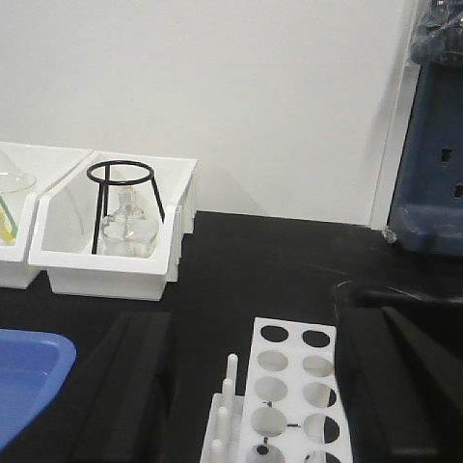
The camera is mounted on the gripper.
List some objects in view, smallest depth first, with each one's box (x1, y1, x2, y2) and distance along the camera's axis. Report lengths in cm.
- white rack with holes: [201, 318, 353, 463], 31.8 cm
- black metal ring stand: [87, 160, 165, 255], 56.5 cm
- white plastic bin: [29, 151, 196, 300], 58.0 cm
- glass flask: [100, 186, 159, 258], 61.7 cm

